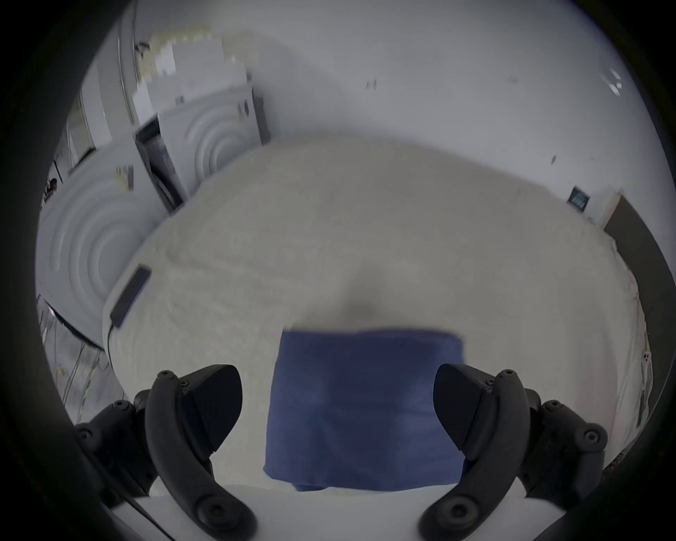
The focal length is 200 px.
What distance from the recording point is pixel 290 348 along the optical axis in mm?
208

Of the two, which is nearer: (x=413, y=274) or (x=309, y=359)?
(x=309, y=359)

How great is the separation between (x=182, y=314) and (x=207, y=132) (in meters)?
0.785

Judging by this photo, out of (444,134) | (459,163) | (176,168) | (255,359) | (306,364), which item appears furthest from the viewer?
(444,134)

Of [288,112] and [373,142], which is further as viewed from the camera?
[288,112]

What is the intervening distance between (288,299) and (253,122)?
3.463ft

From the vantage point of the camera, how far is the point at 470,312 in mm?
266

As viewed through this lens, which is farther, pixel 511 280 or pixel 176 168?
pixel 176 168

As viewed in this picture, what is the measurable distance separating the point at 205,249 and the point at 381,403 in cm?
43.3

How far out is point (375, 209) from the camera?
41.8 centimetres

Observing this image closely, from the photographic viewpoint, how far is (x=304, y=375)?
19.2 centimetres

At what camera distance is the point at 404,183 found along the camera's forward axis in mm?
495

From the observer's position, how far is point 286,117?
0.892 meters

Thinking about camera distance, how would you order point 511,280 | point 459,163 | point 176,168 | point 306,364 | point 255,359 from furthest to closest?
point 459,163, point 176,168, point 511,280, point 255,359, point 306,364

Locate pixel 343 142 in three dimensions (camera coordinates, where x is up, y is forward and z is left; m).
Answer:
(0.546, 0.734, -0.019)

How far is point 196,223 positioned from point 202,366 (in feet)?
1.257

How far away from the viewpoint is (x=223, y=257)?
0.355 metres

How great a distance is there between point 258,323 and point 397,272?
0.757 ft

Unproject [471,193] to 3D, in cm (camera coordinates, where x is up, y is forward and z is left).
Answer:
(22.9, 48.0, -39.4)

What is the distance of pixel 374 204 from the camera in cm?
43.1

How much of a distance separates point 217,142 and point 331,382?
0.995 metres

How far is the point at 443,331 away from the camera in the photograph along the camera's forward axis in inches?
9.99

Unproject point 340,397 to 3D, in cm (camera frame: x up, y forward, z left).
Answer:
(-13.5, 18.6, -0.3)
